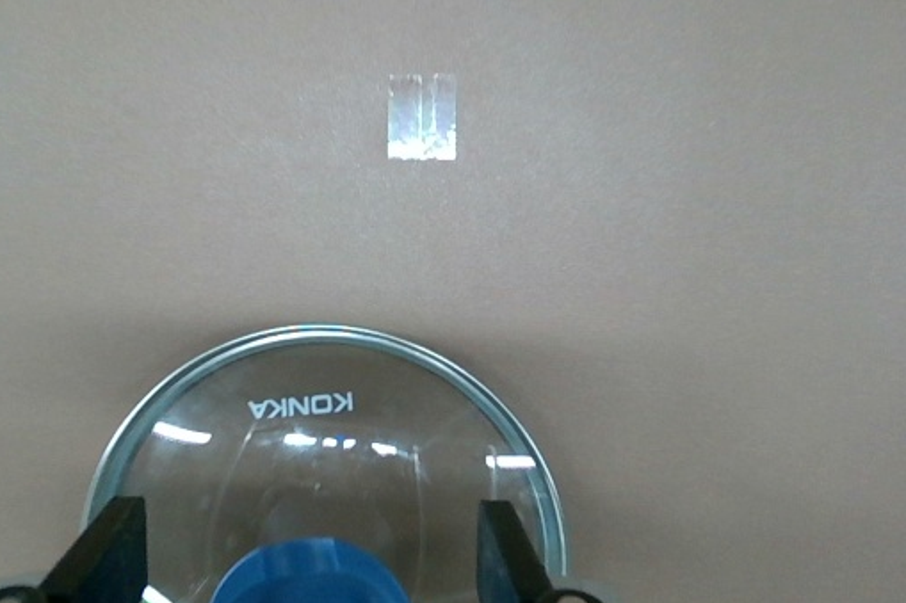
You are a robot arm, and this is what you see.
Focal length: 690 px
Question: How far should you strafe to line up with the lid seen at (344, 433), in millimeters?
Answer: right 6mm

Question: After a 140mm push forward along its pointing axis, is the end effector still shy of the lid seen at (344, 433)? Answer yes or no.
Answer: no

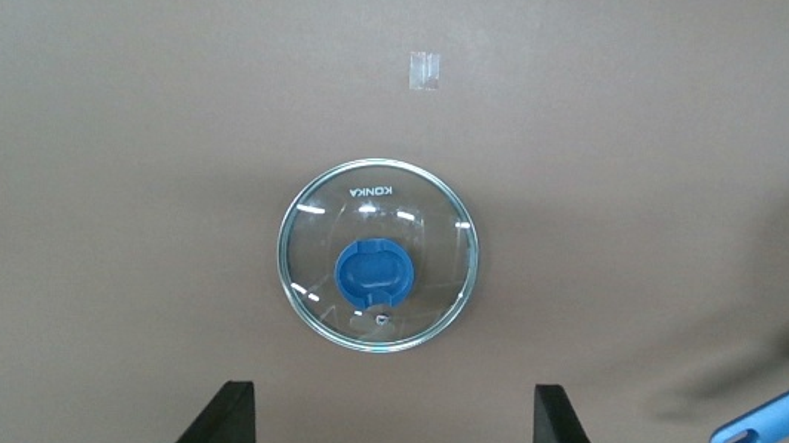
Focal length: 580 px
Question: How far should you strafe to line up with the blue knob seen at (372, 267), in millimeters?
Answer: left 36mm

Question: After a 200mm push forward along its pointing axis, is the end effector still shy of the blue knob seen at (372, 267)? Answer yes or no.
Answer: yes

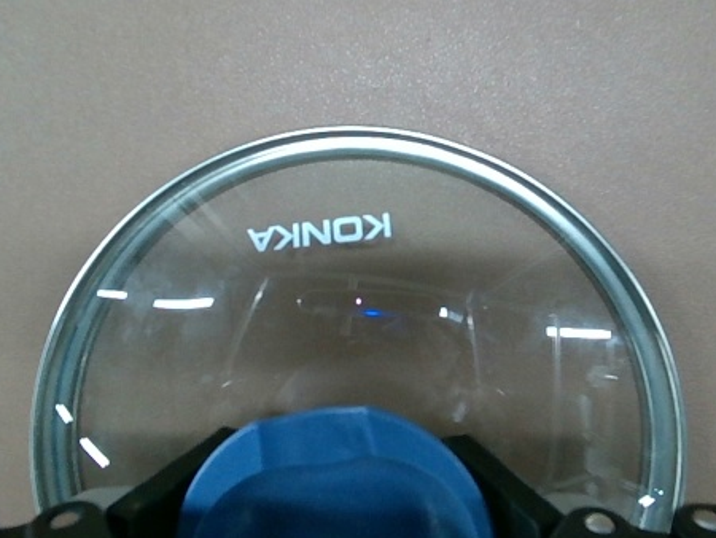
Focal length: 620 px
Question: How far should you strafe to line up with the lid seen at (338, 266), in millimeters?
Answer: left 3mm

